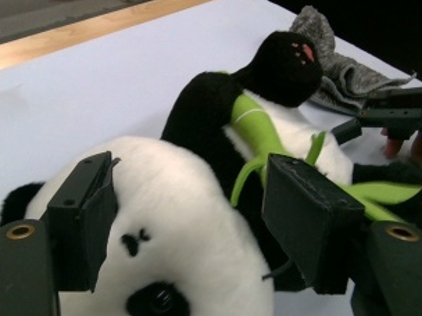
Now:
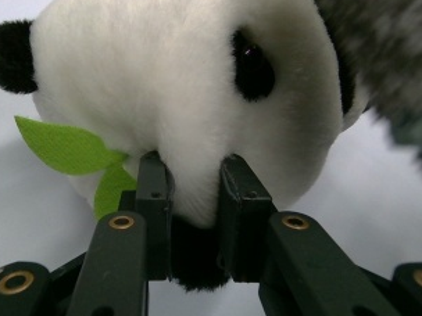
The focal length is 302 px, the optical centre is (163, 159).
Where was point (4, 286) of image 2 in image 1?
on the gripper
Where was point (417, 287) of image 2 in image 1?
on the gripper
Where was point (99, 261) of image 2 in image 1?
on the gripper
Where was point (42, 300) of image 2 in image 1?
on the gripper
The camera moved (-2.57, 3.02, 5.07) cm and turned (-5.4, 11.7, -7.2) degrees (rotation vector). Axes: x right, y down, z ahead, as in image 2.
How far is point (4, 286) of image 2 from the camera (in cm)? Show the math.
Same point in image 1: it moves with the camera, so can't triangulate
Estimated depth: about 5.7 cm
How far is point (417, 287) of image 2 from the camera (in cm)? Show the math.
Same point in image 1: it moves with the camera, so can't triangulate
Estimated depth: about 5.4 cm
